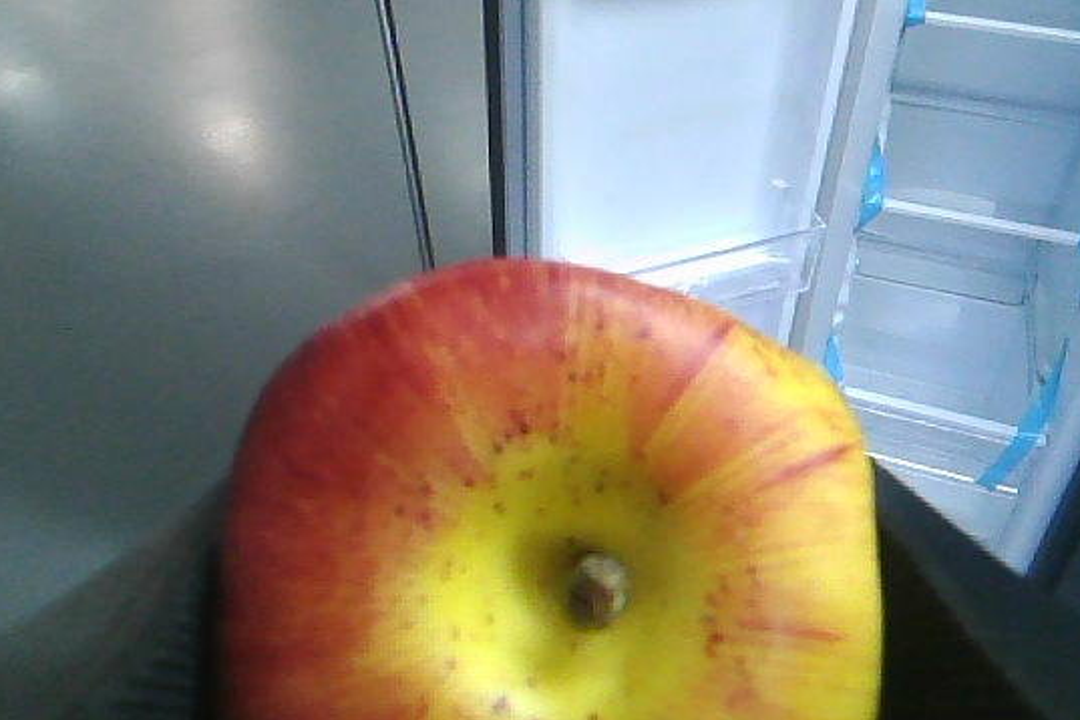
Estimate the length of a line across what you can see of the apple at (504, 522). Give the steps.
Real size ≈ 6.0 cm
Endpoints: (226, 522), (873, 522)
Size in the image = 873 - 226 = 647 px
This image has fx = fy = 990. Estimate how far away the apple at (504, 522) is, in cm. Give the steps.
Distance from the camera = focal length * real size / size in the image = 990 * 6.0 / 647 = 9.2 cm
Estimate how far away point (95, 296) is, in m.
2.121
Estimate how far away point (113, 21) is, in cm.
324.0
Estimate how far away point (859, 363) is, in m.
1.722
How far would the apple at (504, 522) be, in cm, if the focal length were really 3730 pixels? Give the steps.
Distance from the camera = focal length * real size / size in the image = 3730 * 6.0 / 647 = 34.6 cm
